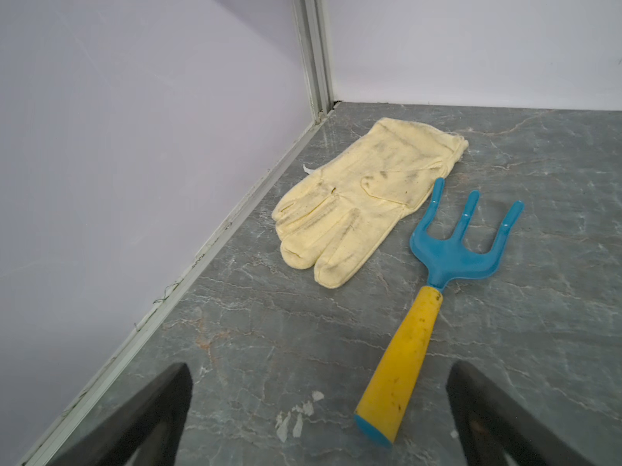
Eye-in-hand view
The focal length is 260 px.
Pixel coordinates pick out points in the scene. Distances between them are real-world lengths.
How far is pixel [41, 361] from pixel [87, 129]? Round it. About 19 cm.
How far away does pixel [4, 187] sit from the point where this was shot? Round it. About 20 cm.
Between pixel [4, 187] and pixel [549, 259], what's the distance? Round it. About 42 cm.
Pixel [41, 361] or pixel [196, 28]: which one is nearer the camera? Pixel [41, 361].
Checking: how far is pixel [87, 129] from my camera right now? Round it. About 23 cm.
What depth does the camera see pixel [383, 22] at? Round it. About 40 cm.
